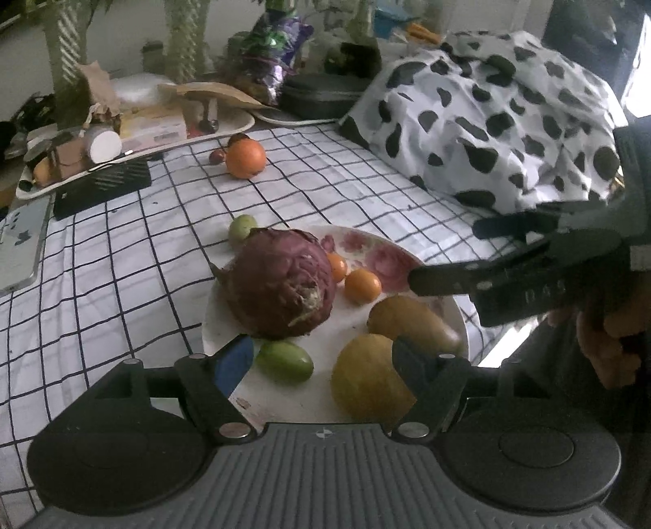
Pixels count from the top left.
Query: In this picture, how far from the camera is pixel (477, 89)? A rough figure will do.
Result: ~48 cm
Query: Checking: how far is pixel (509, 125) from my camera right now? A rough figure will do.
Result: ~47 cm
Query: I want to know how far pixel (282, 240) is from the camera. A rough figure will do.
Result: ~19 cm
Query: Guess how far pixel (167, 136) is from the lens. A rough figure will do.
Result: ~39 cm
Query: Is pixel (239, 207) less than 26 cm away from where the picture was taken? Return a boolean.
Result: false
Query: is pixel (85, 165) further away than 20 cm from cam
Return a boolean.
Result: true
